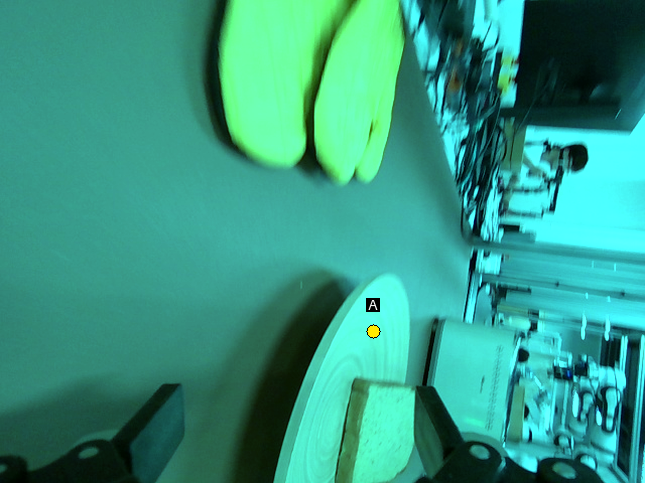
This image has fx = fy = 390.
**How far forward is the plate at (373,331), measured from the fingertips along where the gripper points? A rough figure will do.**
Approx. 0.21 m

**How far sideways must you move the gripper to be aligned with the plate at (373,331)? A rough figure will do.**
0.06 m right

